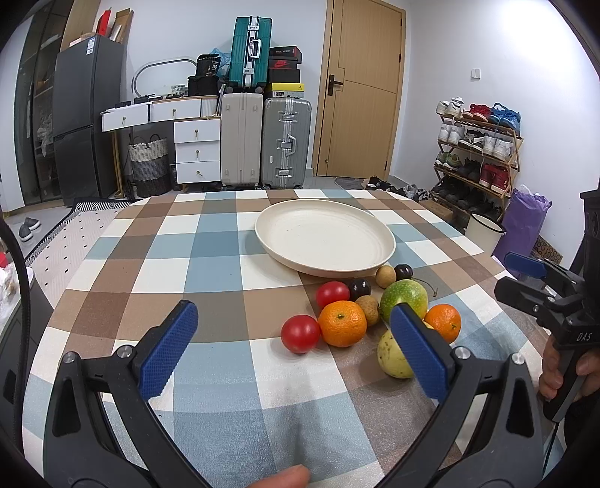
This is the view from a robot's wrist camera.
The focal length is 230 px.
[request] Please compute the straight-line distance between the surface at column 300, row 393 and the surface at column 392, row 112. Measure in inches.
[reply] 103.1 inches or so.
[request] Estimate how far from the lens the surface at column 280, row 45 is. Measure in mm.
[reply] It's 1549 millimeters away.
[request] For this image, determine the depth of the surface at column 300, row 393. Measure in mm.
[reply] It's about 142 millimeters away.
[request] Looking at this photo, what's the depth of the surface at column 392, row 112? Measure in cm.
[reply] I'd say 205.9 centimeters.
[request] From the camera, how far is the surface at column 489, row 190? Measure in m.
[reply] Estimated at 1.035 meters.
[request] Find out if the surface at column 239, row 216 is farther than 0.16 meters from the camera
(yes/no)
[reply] yes
